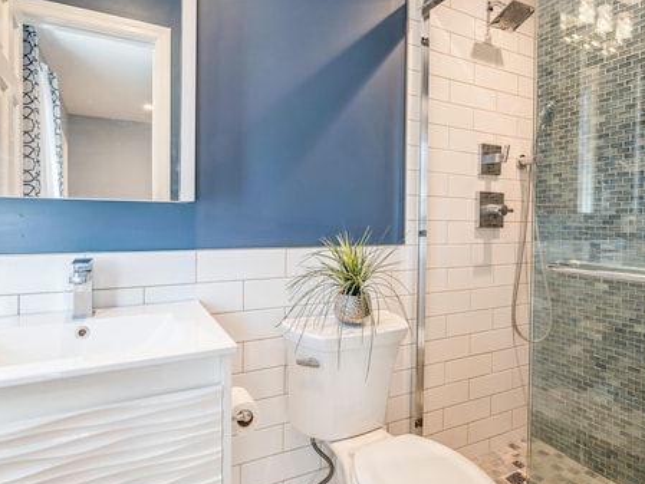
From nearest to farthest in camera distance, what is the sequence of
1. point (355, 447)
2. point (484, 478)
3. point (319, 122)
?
point (484, 478)
point (355, 447)
point (319, 122)

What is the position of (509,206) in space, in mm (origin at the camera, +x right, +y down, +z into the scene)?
(911, -172, 1924)

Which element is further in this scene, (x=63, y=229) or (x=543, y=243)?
(x=543, y=243)

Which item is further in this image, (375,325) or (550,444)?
(550,444)

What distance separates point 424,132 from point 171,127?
971 millimetres

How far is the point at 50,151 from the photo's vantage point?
1027mm

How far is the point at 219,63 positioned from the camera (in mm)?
1243

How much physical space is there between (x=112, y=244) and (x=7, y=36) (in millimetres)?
577

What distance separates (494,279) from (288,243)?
44.1 inches

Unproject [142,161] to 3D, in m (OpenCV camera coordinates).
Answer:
(-0.52, -0.23, 1.13)

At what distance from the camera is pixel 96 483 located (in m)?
0.71

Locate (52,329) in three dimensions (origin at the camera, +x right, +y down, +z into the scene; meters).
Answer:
(-0.66, 0.21, 0.93)

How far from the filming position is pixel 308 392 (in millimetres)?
1209

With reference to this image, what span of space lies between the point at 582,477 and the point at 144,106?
1.96m

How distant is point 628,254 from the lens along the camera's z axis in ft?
4.59

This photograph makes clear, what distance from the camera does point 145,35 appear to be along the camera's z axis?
45.2 inches

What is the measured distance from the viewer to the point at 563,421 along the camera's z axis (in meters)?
1.48

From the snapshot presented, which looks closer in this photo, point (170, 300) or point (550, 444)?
point (170, 300)

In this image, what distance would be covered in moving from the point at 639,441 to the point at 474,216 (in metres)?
1.03

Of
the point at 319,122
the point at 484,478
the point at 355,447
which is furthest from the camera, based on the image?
the point at 319,122

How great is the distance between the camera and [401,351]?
1.59 metres

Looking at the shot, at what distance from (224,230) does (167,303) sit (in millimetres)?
286

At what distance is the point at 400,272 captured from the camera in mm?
1575
